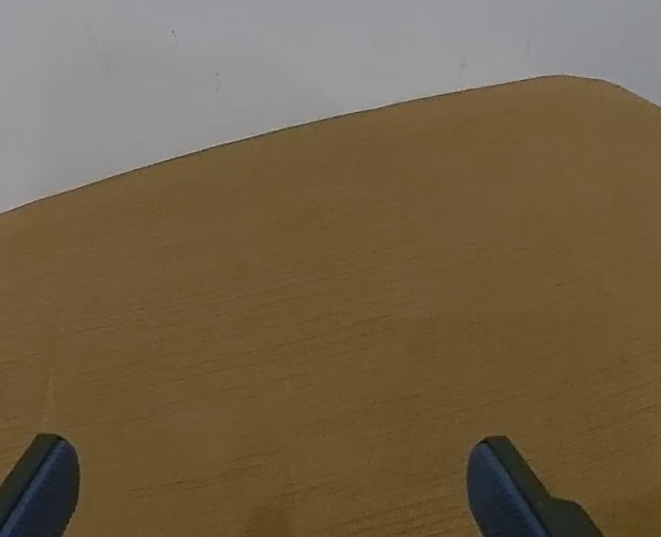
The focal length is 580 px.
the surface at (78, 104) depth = 0.470m
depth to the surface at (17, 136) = 0.471m
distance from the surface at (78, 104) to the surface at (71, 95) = 0.011m
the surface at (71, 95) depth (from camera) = 0.464m
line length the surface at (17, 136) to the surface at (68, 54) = 0.097m
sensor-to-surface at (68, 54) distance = 0.439m
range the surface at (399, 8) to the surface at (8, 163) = 0.396m
